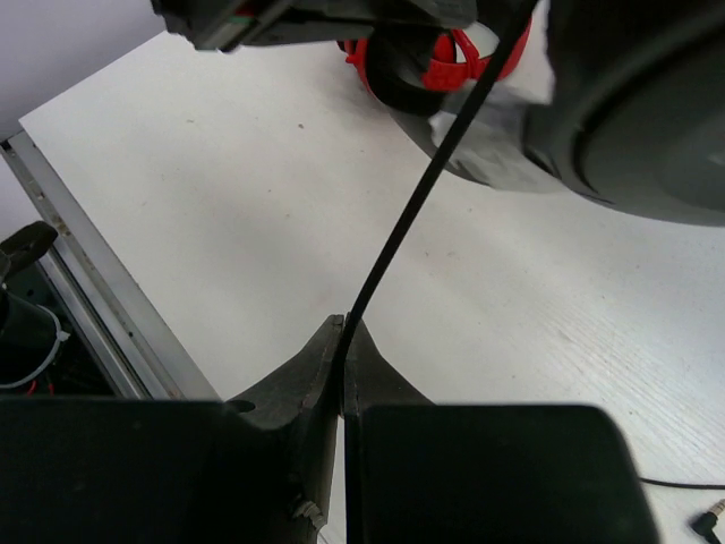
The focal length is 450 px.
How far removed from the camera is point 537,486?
0.098ft

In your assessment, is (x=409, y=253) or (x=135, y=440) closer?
(x=135, y=440)

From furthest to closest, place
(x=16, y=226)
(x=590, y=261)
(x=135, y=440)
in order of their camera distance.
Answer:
(x=16, y=226), (x=590, y=261), (x=135, y=440)

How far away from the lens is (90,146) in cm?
45.6

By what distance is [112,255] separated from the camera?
1.313 feet

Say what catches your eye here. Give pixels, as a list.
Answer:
- thin dark cable [419, 193]
- earcup [646, 113]

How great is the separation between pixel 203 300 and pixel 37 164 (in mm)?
280

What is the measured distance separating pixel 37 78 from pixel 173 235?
0.974 feet

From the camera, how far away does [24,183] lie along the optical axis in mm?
455

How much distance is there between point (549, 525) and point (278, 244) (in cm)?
36.1

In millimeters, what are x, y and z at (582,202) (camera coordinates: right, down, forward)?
(181, -63, 362)

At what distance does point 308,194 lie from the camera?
1.303ft

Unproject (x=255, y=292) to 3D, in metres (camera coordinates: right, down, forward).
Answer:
(-0.087, 0.011, 0.359)

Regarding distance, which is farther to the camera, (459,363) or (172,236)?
(172,236)

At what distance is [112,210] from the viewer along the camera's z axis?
414mm

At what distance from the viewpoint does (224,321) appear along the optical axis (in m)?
0.350

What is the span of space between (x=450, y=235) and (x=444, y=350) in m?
0.098

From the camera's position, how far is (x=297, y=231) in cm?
38.0
